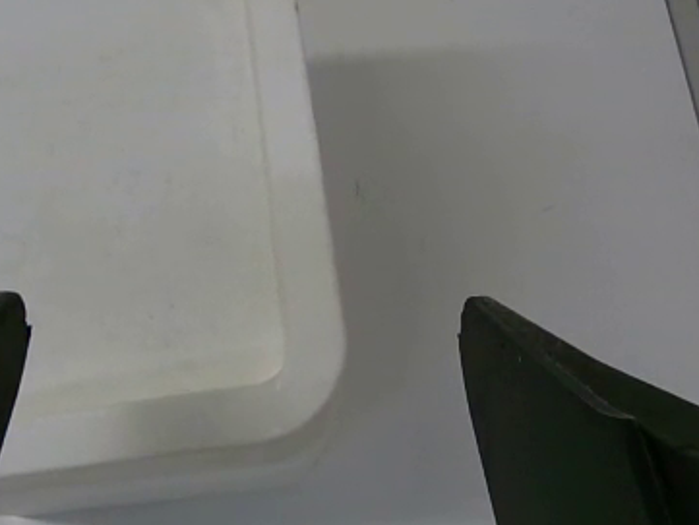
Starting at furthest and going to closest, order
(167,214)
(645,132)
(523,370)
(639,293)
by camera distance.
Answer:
(645,132) > (639,293) > (167,214) > (523,370)

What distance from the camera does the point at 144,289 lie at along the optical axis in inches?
8.91

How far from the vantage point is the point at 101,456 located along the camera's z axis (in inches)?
7.28

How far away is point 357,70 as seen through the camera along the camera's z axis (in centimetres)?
52.9

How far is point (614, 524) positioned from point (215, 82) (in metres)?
0.200

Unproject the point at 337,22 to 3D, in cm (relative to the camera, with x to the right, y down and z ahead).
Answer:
(-0.9, -17.3, 54.1)

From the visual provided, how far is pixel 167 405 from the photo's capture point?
18.7 centimetres

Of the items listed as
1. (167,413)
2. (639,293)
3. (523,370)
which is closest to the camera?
(523,370)

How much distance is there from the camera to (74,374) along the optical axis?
21.7 cm

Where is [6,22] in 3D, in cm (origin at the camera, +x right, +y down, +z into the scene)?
(-12.1, -8.5, 25.3)

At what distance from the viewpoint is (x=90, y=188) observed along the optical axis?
23.5cm

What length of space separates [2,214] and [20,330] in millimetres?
102

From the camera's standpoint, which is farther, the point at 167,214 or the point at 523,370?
the point at 167,214

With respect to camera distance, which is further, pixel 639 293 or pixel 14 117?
pixel 639 293

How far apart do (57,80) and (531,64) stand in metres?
0.378

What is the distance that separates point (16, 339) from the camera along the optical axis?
14.2cm

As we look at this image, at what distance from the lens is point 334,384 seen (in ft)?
0.612

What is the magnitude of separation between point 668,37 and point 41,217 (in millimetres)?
480

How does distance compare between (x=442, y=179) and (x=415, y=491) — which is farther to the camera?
(x=442, y=179)

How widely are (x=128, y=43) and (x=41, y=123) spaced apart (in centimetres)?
4.1

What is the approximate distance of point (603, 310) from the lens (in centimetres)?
48.9

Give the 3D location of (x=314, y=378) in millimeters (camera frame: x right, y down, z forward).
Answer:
(-9, 28, 187)

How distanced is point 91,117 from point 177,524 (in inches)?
10.73
